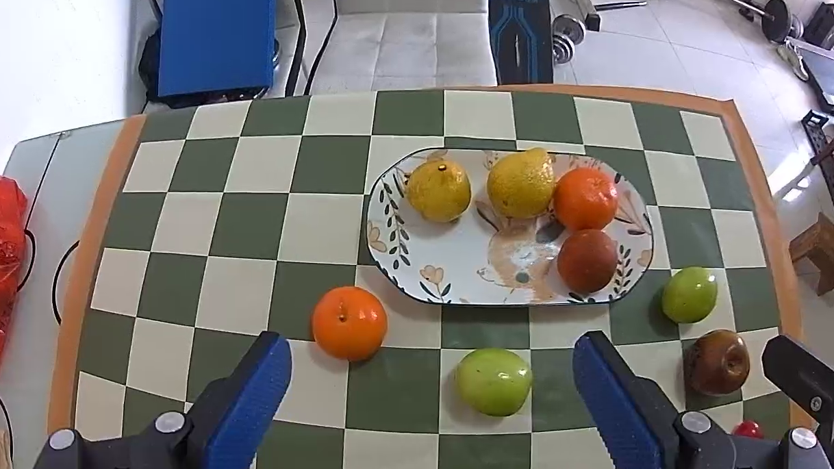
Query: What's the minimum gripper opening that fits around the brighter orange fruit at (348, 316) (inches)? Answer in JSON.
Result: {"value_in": 2.4}
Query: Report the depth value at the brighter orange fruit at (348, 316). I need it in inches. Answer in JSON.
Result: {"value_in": 12.4}
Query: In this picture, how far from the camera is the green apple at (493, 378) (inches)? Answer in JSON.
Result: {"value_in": 11.5}
